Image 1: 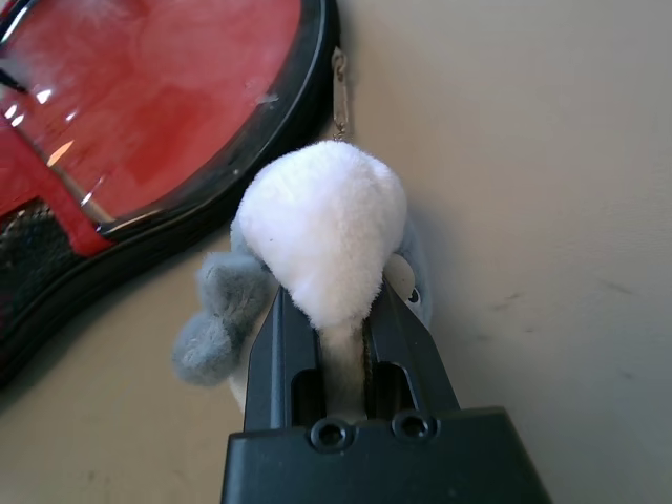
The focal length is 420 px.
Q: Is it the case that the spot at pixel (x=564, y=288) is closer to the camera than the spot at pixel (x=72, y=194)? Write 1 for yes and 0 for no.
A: 1
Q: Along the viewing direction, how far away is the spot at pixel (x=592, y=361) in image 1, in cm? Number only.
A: 16.0
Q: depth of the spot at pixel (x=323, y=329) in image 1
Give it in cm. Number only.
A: 10.3
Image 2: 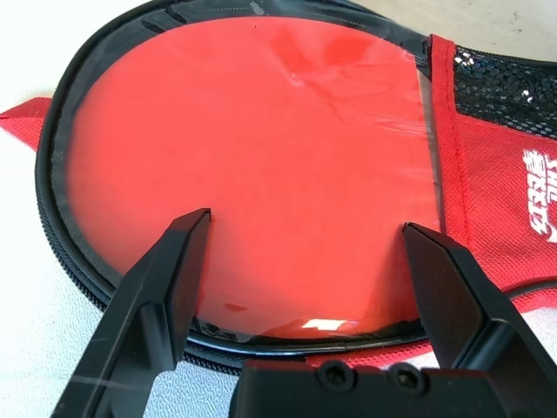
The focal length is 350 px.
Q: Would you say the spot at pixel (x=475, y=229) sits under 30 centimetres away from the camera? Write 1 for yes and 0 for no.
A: 1
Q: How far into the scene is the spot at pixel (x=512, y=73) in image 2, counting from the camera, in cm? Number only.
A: 18.0
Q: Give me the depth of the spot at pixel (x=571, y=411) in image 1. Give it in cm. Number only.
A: 15.8
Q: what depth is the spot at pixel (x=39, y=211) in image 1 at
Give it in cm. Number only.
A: 20.2
